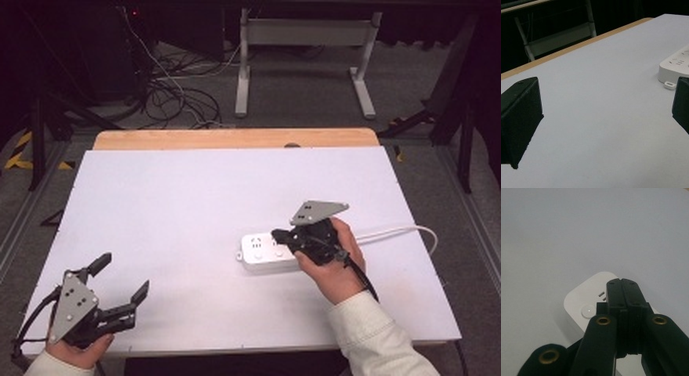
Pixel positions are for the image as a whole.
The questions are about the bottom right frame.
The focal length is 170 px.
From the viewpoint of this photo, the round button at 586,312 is 17 centimeters away.
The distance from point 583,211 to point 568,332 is 23 centimeters.
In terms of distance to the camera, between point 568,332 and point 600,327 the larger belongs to point 568,332.
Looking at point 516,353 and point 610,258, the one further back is point 610,258.
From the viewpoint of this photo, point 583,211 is 32 centimeters away.
